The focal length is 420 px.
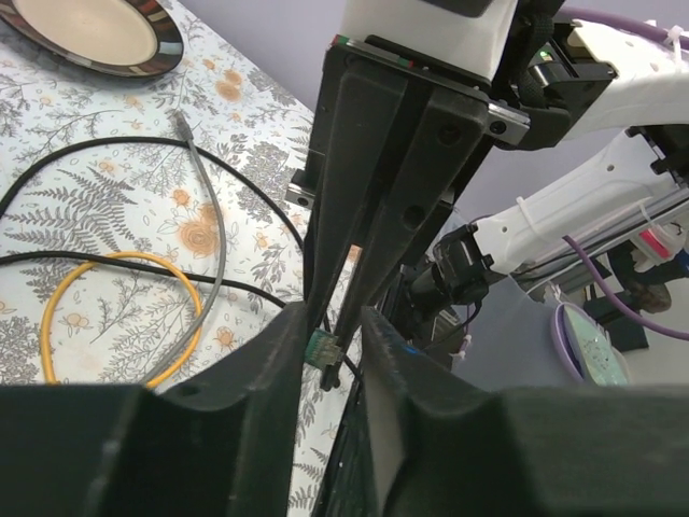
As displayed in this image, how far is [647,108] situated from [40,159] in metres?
0.51

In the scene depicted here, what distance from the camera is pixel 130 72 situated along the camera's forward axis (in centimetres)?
50.4

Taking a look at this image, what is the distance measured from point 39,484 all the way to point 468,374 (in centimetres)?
63.9

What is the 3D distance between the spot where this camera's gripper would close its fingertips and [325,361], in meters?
0.03

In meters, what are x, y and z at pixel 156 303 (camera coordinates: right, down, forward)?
(-0.171, 0.039, 0.402)

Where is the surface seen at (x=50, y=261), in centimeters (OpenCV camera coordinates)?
(-25.1, -0.1, 36.6)

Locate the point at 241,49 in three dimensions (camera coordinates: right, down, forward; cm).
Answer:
(-16.5, -37.2, 73.1)

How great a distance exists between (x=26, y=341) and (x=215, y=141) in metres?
0.33

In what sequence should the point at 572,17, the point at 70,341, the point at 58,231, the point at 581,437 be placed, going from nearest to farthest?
the point at 581,437 → the point at 572,17 → the point at 70,341 → the point at 58,231

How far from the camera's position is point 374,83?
0.466 ft

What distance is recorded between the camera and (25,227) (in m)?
0.37

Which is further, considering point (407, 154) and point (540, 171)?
point (540, 171)

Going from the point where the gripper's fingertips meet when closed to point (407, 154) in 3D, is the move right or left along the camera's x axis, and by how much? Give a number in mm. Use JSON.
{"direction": "right", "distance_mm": 27}

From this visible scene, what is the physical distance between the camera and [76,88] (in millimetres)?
476

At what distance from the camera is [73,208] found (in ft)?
1.32

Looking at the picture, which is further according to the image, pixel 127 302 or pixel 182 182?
pixel 182 182

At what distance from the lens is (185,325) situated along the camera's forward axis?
408mm

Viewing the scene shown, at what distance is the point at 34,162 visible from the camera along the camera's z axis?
1.325ft

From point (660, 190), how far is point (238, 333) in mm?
432

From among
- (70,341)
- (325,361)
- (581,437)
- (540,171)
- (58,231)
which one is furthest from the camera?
(540,171)

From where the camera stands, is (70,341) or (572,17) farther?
(70,341)

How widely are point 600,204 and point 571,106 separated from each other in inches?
8.06

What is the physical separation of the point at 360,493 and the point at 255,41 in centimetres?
69.8

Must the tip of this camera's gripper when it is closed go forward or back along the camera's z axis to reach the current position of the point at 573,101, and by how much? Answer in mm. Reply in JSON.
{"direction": "forward", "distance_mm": 106}

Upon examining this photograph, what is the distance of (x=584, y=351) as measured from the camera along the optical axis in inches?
29.47

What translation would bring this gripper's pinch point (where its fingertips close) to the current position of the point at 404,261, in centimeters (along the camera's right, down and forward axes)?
(3.5, -1.9, 6.2)

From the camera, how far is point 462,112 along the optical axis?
14.0 cm
